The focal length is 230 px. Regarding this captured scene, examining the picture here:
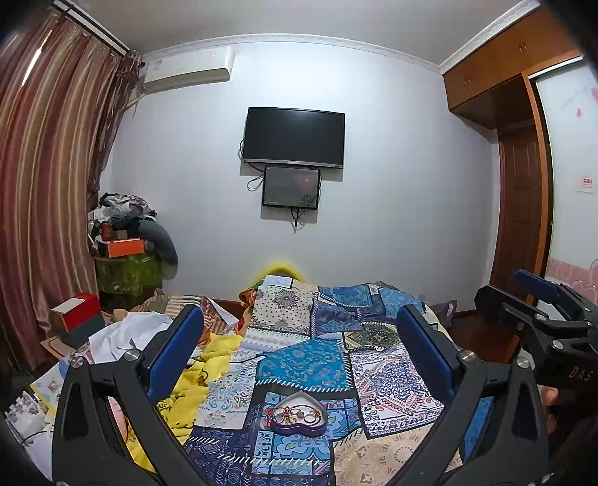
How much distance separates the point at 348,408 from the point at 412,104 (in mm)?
2152

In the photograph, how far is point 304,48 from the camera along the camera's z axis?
1.482 m

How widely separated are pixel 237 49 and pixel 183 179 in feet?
4.184

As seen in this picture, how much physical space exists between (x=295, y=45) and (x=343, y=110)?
2.605 feet

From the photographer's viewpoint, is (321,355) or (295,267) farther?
(295,267)

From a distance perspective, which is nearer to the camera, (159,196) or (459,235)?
(159,196)

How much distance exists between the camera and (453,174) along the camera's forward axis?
1.676 m

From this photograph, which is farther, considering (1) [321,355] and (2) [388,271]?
(2) [388,271]

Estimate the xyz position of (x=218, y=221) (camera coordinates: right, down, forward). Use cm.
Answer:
(-61.9, -14.9, 167.7)

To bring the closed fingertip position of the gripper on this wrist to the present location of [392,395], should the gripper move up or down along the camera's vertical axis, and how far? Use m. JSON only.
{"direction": "down", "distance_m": 0.270}

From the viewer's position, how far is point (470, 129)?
1622mm

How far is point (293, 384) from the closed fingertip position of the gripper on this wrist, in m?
0.409

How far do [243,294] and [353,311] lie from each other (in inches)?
19.17

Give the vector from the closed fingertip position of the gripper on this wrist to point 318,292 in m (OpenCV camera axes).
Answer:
(0.080, 0.193, 0.861)

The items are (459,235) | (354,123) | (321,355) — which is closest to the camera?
(321,355)

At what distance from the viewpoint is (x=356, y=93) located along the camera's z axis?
1562 mm

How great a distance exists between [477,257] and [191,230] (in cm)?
264.3

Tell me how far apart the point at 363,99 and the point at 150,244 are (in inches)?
78.94

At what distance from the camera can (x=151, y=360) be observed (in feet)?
0.226

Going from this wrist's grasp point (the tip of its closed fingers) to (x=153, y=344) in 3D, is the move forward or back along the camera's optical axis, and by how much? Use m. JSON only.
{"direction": "back", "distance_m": 0.052}

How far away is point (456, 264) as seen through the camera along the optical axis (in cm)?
179.8

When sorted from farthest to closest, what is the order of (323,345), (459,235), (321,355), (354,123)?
(459,235), (354,123), (323,345), (321,355)

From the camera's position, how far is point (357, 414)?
1.050 feet

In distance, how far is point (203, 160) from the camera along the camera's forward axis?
1.603 m

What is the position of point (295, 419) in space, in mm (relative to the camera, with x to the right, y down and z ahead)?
(-9, 315, 315)

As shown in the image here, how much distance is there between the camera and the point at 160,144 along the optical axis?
5.126 ft

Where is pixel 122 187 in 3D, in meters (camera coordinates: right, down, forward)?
(-1.614, -0.490, 1.587)
